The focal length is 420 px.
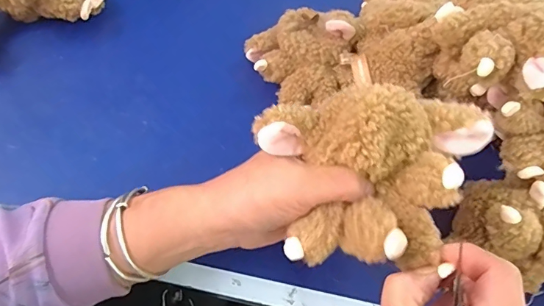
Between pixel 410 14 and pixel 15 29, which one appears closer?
pixel 410 14

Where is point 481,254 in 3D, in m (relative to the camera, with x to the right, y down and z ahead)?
(0.117, 0.057, 0.233)

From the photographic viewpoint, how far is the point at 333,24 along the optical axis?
1.243ft

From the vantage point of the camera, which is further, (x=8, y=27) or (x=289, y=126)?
(x=8, y=27)

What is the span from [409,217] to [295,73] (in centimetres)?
19.8

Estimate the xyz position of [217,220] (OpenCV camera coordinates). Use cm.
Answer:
(-3.6, 4.4, 27.5)

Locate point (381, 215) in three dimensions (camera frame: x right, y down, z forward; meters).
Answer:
(0.064, 0.036, 0.243)

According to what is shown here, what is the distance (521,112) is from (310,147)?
0.172 meters

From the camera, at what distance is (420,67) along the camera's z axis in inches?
14.10

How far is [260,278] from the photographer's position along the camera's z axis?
33.8 cm

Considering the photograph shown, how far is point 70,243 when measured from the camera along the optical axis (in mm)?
281

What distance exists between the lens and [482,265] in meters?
0.228

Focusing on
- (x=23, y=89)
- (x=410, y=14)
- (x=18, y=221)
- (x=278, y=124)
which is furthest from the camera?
(x=23, y=89)

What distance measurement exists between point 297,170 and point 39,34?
35.5 cm

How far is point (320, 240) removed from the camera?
25.7 cm

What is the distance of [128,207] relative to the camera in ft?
0.964

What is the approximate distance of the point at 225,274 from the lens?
0.337m

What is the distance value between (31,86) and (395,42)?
1.174ft

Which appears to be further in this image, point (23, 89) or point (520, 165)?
point (23, 89)

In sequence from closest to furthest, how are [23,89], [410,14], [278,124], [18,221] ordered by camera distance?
[278,124] → [18,221] → [410,14] → [23,89]

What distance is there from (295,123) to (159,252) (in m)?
0.131

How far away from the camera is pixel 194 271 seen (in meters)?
0.334

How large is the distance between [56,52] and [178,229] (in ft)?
0.914
